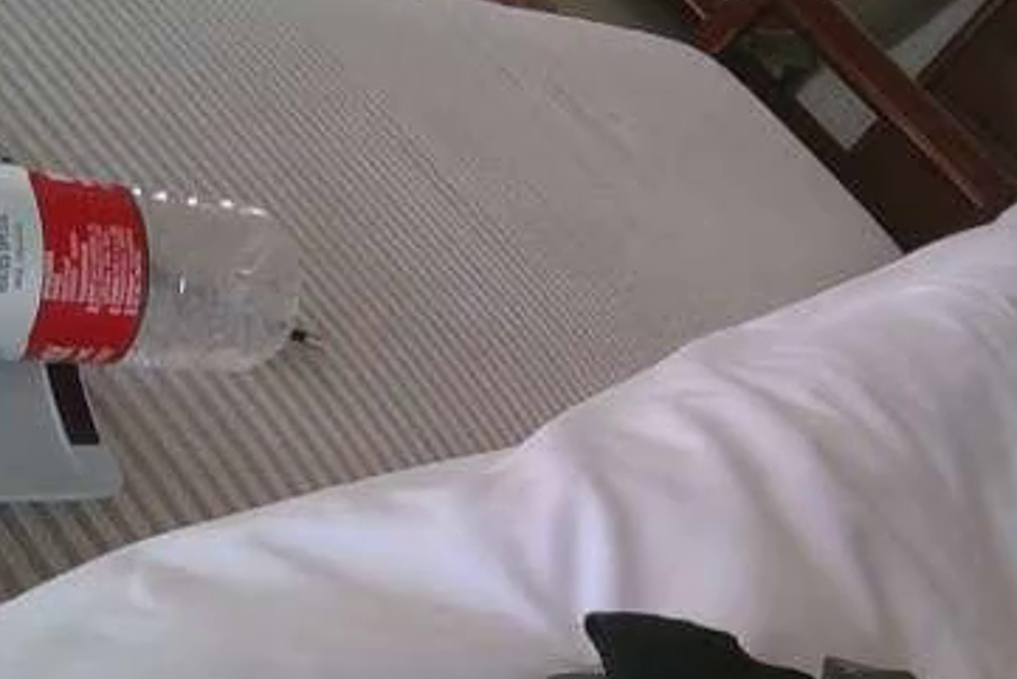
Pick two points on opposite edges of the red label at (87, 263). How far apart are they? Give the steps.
Actual size ≈ 5.8 cm
Edge pixels: (86, 362), (89, 184)
Apparent size = √((89 − 86)² + (362 − 184)²) = 178 px
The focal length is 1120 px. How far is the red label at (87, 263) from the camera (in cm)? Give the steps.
Distance from the camera = focal length × actual size / apparent size = 1120 × 5.8 / 178 = 36.5 cm
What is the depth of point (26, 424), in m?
0.356
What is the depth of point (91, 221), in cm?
35.4
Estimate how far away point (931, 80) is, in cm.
284.3
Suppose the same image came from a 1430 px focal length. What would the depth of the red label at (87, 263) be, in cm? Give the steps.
Distance from the camera = focal length × actual size / apparent size = 1430 × 5.8 / 178 = 46.6 cm
